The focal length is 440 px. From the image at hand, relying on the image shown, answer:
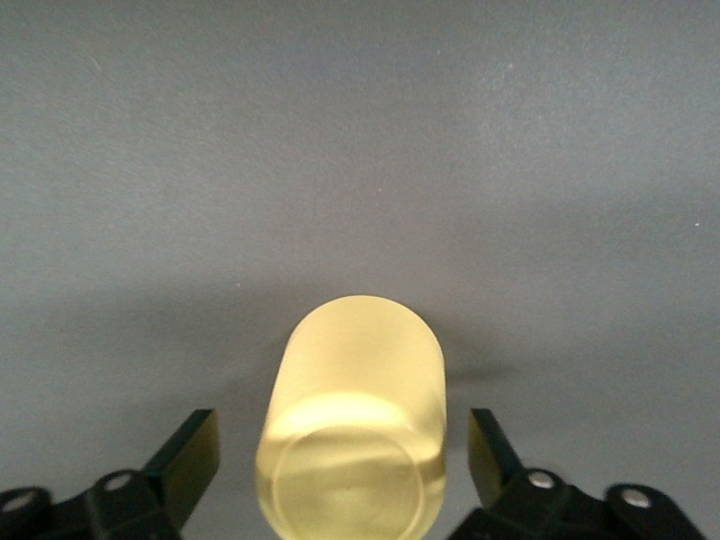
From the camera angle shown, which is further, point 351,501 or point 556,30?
point 556,30

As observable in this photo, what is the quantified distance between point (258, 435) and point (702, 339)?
0.710 ft

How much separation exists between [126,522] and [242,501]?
14.7 cm

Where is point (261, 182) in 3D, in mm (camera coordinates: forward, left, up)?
(191, 45, 39)

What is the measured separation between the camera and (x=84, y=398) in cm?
20.8

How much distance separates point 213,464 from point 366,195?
0.121m

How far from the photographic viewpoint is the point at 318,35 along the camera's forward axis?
18.0 centimetres

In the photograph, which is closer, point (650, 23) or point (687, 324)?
point (650, 23)

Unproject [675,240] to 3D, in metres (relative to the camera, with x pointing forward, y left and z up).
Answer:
(0.195, -0.141, 0.014)

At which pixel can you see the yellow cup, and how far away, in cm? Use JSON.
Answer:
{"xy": [351, 422], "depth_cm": 12.1}

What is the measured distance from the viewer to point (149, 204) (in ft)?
0.631

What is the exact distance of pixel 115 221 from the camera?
0.194 meters

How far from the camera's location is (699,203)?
0.192 m

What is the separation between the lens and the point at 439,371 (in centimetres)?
16.8

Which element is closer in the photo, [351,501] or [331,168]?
[351,501]

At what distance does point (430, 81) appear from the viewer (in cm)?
18.4

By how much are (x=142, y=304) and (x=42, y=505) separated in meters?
0.114

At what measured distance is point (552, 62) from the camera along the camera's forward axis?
0.598ft
